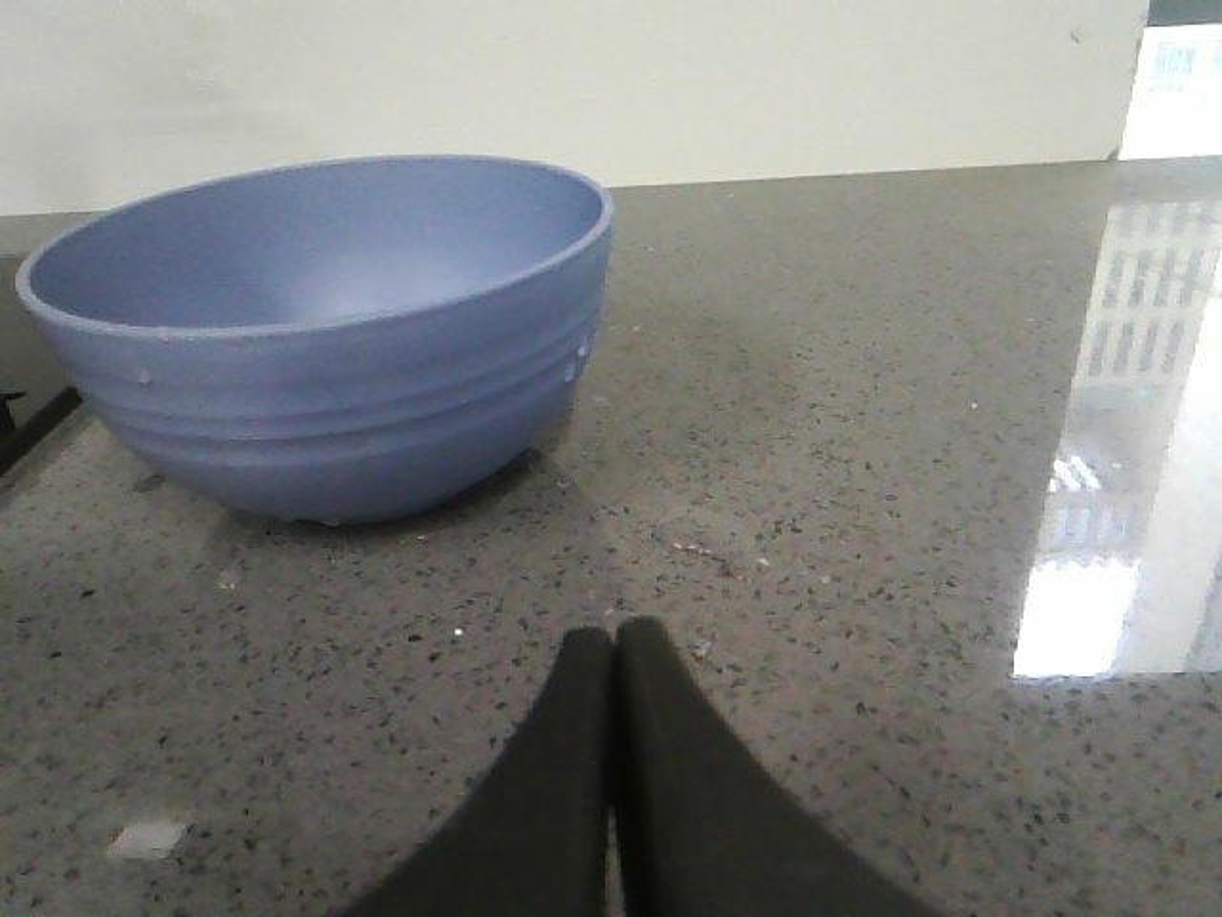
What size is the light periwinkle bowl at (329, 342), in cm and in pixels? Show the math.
Physical size ≈ 12.2 cm
Edges: (60, 358), (596, 326)
Size in pixels = √((596 - 60)² + (358 - 326)²) = 537 px
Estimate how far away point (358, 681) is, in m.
0.204
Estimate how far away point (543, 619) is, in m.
0.219
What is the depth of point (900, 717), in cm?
18.8
